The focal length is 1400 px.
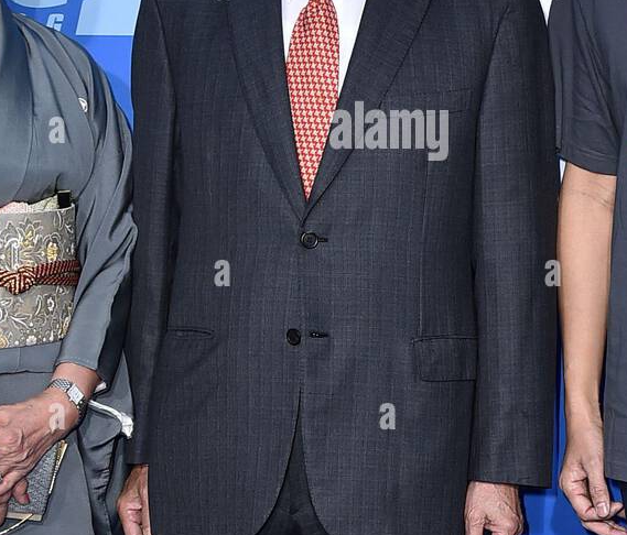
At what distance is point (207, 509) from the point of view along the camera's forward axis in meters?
2.61

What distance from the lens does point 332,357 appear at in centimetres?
257

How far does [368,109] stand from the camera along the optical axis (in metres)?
2.56

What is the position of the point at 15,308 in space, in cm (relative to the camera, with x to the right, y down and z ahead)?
(-58, 8, 276)

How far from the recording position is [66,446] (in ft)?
9.41

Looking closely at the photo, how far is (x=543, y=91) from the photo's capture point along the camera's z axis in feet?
8.80

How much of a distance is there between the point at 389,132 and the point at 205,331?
0.51m

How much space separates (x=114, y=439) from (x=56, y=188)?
530mm

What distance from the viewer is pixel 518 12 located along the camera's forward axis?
2632 mm

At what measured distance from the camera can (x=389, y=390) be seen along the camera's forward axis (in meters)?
2.56

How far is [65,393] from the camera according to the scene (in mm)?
2789

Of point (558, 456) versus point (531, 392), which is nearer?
point (531, 392)

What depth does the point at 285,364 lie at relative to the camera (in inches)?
101

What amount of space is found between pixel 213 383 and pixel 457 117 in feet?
2.21

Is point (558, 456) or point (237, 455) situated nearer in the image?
point (237, 455)

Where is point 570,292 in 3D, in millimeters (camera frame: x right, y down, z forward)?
(490, 47, 2649)

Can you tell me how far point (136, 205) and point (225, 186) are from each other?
0.23 m

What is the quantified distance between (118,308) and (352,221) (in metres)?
0.57

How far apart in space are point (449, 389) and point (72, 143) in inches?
36.1

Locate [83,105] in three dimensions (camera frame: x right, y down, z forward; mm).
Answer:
(-475, -337, 2898)
